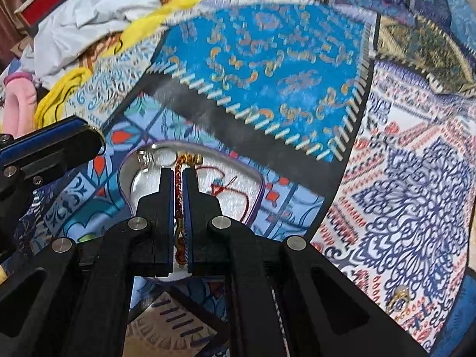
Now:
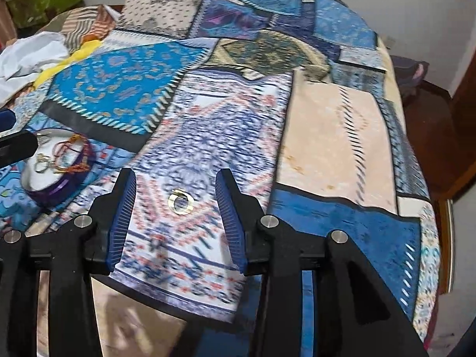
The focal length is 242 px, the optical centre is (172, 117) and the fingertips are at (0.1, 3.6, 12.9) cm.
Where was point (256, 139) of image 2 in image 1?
[464, 203]
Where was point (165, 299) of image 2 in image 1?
out of view
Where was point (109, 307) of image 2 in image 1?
out of view
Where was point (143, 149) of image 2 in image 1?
[340, 197]
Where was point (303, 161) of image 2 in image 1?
out of view
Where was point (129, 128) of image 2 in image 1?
[309, 147]
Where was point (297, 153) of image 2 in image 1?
out of view
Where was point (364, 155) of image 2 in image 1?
out of view
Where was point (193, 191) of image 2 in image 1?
[411, 286]
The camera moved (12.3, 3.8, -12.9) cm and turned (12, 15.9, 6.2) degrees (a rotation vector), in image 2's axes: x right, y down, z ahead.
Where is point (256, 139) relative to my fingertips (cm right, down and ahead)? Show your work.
In image 1: (464, 203)
Lens distortion: too large to triangulate
Depth by eye ≈ 23.9 cm
Right of the camera ≈ 8.7 cm
Down from the camera ≈ 2.3 cm
From the fingertips = (right, down, depth) - fingertips = (8.7, 2.3, 23.9) - (0.1, 3.6, 12.9) = (8.6, -1.3, 11.0) cm
Would the fingertips close on that exact spot? no
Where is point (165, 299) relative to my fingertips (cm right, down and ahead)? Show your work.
In image 1: out of view, so can't triangulate
Depth by eye ≈ 12.8 cm
Right of the camera ≈ -0.5 cm
Down from the camera ≈ 12.3 cm
From the fingertips = (right, down, depth) - fingertips = (-0.5, 12.3, 12.8) - (0.1, 3.6, 12.9) = (-0.6, 8.7, -0.1) cm
Would the fingertips close on that exact spot? no
